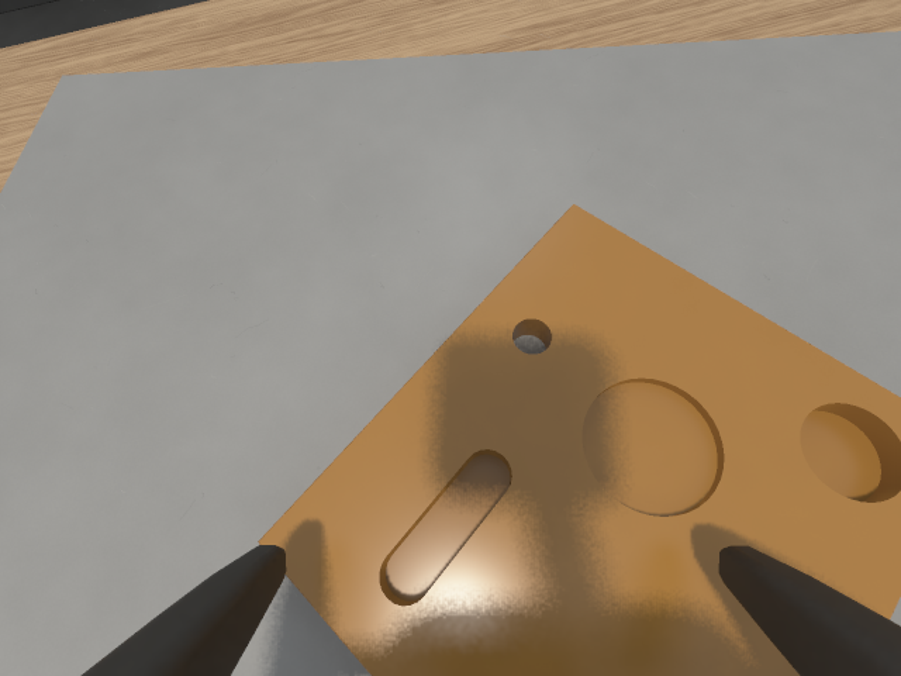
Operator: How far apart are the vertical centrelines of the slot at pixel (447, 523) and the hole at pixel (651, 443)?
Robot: 69 mm
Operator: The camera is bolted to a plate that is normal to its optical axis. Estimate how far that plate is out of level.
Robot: 24°
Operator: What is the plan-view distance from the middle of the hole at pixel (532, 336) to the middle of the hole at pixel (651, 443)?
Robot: 52 mm
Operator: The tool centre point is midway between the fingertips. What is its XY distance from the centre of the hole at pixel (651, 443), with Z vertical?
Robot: 60 mm
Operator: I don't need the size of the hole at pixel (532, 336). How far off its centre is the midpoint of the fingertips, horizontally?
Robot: 73 mm
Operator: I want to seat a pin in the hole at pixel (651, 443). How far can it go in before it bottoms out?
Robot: 4 mm
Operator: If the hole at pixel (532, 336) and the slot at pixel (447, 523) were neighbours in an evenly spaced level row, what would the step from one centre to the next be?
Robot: 69 mm
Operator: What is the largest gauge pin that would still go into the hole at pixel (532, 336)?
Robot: 14 mm
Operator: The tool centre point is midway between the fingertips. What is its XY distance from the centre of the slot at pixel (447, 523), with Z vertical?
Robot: 18 mm
